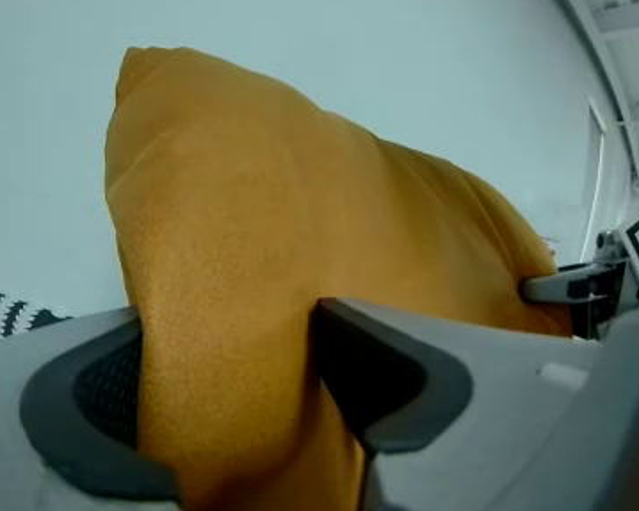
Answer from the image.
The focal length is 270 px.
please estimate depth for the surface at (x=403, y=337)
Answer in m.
0.089 m
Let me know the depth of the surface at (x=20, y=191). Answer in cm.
36.9 cm
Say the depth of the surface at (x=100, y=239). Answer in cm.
49.9 cm
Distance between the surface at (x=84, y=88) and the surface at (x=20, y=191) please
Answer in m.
0.295 m
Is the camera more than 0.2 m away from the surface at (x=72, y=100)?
yep
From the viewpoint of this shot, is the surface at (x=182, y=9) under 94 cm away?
yep
